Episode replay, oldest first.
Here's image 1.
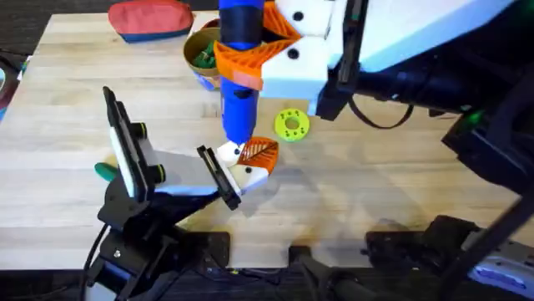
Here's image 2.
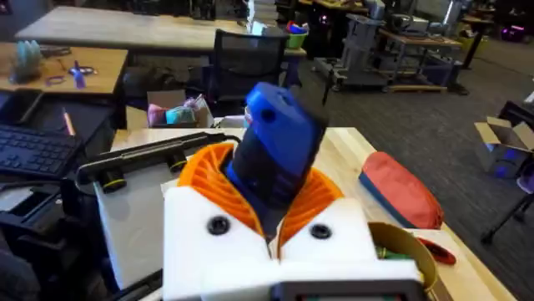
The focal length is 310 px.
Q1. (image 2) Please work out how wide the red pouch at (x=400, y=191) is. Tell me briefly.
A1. 4.0 inches wide.

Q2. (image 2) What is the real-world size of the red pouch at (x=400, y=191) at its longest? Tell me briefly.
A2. Maybe 9.2 inches.

